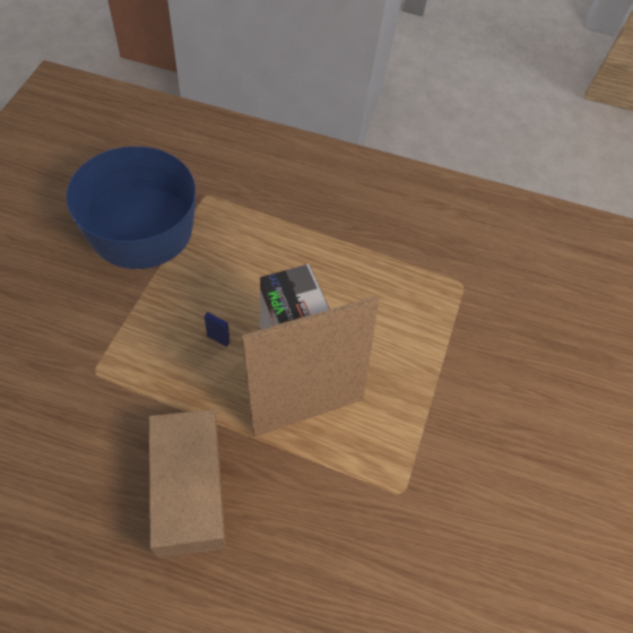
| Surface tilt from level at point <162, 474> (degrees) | 0° |
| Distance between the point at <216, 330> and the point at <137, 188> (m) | 0.305 m |
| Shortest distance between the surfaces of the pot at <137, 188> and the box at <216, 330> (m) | 0.126 m |
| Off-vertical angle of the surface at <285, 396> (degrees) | 10° |
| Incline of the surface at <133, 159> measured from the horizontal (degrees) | 83° |
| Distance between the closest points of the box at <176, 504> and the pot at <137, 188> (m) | 0.244 m |
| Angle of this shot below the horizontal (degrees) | 59° |
